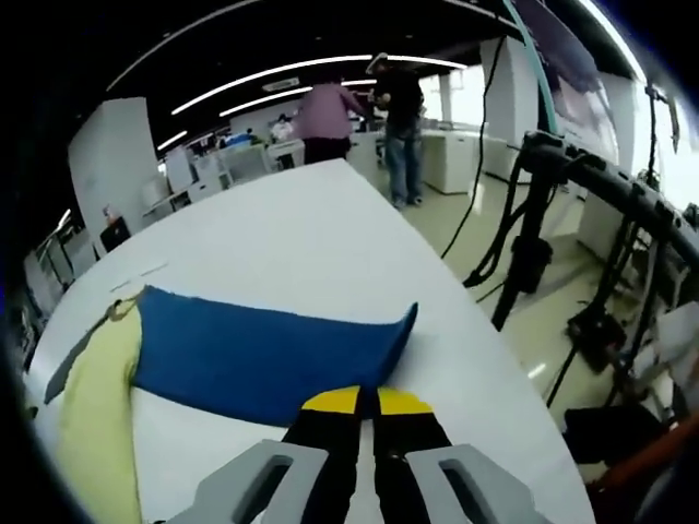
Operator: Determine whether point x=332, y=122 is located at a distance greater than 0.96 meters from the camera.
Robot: yes
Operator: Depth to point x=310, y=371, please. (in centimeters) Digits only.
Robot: 15.6
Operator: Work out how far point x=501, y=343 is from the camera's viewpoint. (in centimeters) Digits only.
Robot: 15.5
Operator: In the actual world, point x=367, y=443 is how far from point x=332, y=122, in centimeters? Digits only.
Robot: 201.1
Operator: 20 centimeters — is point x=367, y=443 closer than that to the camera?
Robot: yes
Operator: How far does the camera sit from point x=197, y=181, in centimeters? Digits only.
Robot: 174.4
